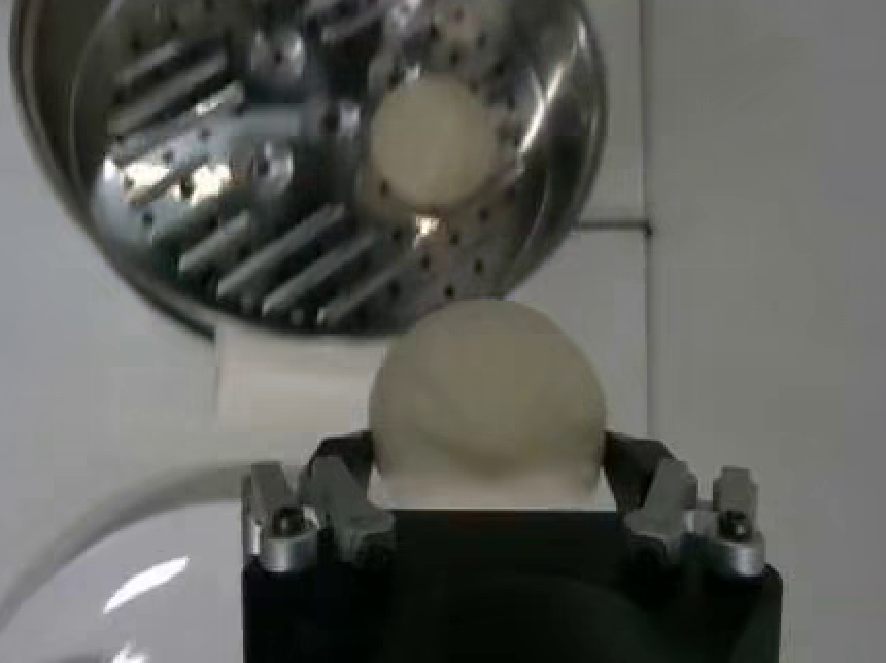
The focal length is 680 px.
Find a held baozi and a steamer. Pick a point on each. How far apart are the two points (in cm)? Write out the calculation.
Held baozi: pixel (487, 390), depth ≈ 21.7 cm
Steamer: pixel (308, 114), depth ≈ 41.2 cm
Difference in the image plane ≈ 17.1 cm
Depth difference = 41.2 - 21.7 = 19.5 cm
Distance = sqrt(difference in the image plane^2 + depth difference^2) = sqrt(17.1^2 + 19.5^2) = 25.9 cm
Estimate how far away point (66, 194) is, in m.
0.344
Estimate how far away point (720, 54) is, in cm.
69.9
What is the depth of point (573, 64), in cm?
39.0
